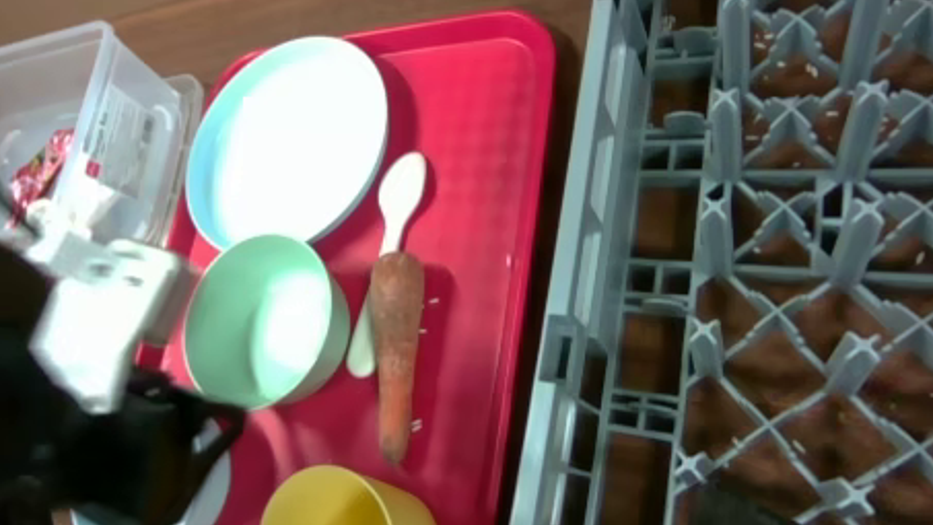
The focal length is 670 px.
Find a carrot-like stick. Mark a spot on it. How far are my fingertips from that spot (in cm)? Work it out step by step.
Where the fingertips would meet: at (366, 514), depth ≈ 9.5 cm
Carrot-like stick: at (400, 272), depth ≈ 40.8 cm
Ahead = object depth - fingertip depth = 40.8 - 9.5 = 31.3 cm
Right of the fingertips ≈ 2.0 cm
Down from the fingertips ≈ -3.2 cm
Total distance = √(ahead² + right² + down²) = √(31.3² + 2.0² + (-3.2)²) = 31.5 cm
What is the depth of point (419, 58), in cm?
49.4
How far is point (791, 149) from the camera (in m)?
0.34
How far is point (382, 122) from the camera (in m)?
0.47
